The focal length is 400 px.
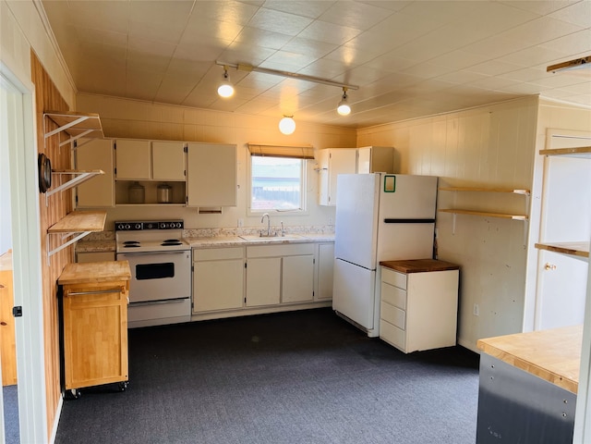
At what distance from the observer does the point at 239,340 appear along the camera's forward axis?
4.15 m

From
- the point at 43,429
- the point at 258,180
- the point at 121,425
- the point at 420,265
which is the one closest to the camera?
the point at 43,429

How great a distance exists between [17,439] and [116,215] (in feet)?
8.35

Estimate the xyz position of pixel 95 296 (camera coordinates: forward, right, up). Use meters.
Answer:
(2.89, -1.44, -0.54)

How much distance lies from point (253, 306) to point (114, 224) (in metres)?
1.88

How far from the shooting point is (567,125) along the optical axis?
3.54 m

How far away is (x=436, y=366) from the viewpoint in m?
3.66

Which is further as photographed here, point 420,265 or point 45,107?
point 420,265

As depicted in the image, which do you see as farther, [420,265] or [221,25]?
[420,265]

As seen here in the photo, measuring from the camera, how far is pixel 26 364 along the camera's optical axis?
6.78ft

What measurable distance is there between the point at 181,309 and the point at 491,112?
3.80m

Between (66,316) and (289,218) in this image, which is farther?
(289,218)

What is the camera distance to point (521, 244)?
138 inches

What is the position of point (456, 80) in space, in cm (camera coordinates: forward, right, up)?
(312, 125, 110)

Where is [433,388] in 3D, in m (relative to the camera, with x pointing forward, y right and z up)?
(3.27, 1.12, -1.36)

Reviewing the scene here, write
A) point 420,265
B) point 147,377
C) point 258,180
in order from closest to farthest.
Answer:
point 147,377
point 420,265
point 258,180

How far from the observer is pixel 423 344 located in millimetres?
3977

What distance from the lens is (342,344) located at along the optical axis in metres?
4.12

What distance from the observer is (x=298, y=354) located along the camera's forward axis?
12.7ft

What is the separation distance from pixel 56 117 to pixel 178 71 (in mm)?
1109

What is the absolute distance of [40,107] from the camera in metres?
2.20

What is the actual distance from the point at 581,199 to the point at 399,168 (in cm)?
200

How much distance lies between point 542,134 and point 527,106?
0.27m
